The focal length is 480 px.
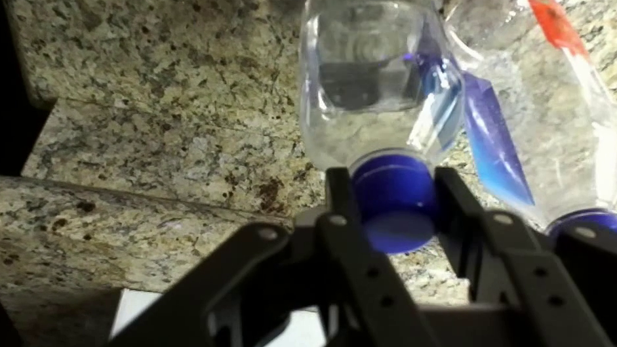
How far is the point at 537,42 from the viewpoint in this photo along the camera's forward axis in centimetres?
24.7

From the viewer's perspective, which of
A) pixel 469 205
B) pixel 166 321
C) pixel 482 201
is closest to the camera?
pixel 166 321

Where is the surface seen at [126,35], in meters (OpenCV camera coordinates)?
(-0.122, -0.093, 0.320)

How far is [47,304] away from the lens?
0.396 meters

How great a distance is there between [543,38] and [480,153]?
6.7 cm

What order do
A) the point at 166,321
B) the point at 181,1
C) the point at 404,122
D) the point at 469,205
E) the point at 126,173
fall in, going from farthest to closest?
1. the point at 126,173
2. the point at 181,1
3. the point at 404,122
4. the point at 469,205
5. the point at 166,321

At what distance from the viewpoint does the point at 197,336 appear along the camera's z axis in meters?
0.088

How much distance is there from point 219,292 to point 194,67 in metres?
0.270

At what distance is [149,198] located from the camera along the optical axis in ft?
1.083

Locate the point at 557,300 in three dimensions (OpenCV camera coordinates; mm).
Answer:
(46, 24, 91)

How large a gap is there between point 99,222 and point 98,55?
11.8 cm

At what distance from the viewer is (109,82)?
35.4cm

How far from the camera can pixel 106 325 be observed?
42.9cm

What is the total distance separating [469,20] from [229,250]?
25.2 centimetres

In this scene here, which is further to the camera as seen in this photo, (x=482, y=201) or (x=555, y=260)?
(x=482, y=201)

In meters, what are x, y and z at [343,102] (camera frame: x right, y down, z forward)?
(0.013, -0.028, 0.185)

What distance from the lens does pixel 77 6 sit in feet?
0.991

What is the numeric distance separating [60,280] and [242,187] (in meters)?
0.150

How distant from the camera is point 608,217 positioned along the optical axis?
195 mm

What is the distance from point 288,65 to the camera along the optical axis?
0.340 meters

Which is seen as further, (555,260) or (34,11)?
(34,11)

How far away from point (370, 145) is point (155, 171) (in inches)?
8.62

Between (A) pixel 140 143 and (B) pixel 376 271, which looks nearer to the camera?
(B) pixel 376 271
